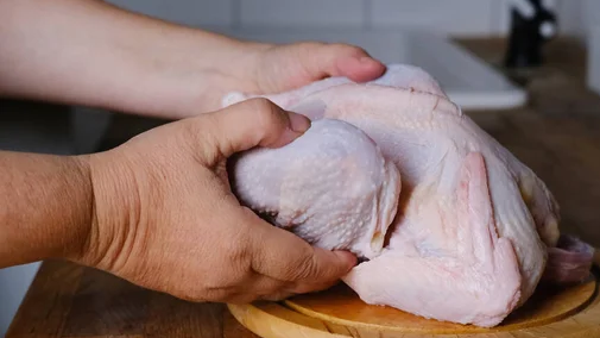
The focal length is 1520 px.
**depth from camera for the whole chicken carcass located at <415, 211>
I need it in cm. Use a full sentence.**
The whole chicken carcass located at <415, 211> lies at roughly 98.7 centimeters from the camera.

